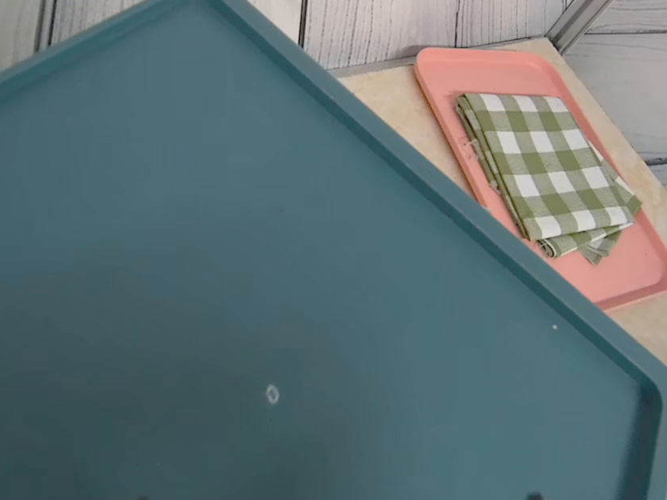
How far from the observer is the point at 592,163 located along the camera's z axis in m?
0.588

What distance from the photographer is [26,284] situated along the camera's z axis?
0.400 ft

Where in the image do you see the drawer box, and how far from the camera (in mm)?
(34, 330), 118 mm

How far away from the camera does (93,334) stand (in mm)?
122

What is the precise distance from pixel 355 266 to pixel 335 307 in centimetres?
1.4

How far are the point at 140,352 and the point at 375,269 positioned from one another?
0.217 feet

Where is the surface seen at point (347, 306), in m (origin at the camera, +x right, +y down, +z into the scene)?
(0.004, 0.014, 0.146)

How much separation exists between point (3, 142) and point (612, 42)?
779mm

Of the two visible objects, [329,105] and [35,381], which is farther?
[329,105]

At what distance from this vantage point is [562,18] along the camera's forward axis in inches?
28.73

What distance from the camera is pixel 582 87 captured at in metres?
0.692

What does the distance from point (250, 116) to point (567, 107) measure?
579 millimetres

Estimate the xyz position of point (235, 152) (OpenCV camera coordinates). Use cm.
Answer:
(-2.9, -2.7, 15.6)

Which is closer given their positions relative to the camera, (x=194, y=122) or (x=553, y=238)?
(x=194, y=122)

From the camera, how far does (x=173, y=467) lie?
11.5cm

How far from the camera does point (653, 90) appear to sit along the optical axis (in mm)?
699

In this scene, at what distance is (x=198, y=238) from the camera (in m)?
0.141

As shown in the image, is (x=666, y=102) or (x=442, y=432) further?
(x=666, y=102)
